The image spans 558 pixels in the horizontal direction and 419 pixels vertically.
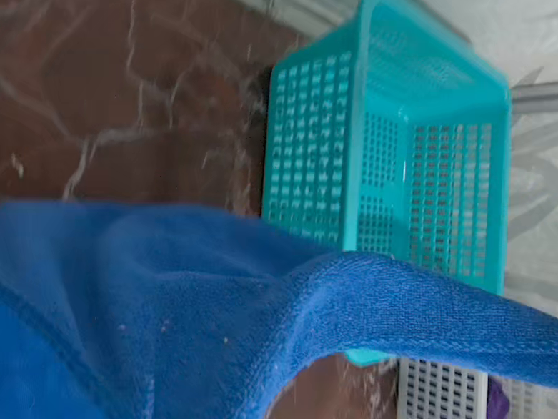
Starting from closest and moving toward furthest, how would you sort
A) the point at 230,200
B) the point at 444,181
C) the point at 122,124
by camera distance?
the point at 122,124 → the point at 230,200 → the point at 444,181

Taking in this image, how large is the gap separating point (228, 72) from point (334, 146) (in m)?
0.107

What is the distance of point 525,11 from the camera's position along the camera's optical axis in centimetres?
58.2

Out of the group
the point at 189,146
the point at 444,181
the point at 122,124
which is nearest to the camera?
the point at 122,124

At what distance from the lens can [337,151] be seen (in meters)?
0.386

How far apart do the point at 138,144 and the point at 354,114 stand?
0.499ft

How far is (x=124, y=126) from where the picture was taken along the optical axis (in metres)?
0.326

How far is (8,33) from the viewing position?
0.821 feet

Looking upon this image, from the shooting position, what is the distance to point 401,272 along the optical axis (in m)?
0.192

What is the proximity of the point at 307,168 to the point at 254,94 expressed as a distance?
0.085 m

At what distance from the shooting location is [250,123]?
1.444ft

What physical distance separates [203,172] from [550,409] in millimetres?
659

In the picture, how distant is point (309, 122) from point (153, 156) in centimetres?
13.3

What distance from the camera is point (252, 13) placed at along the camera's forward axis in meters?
0.437

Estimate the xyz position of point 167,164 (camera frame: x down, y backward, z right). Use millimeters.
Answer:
(-33, -362, -85)

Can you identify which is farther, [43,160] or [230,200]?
[230,200]

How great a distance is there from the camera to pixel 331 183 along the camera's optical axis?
391mm

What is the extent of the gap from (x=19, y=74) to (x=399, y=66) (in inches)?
15.15

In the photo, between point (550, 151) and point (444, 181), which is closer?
point (444, 181)

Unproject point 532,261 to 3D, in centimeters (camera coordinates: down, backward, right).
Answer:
(6.6, -84.3, 34.3)

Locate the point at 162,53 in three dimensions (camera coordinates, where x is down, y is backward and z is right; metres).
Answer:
(-0.111, -0.352, -0.087)

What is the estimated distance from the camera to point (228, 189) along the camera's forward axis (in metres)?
0.422
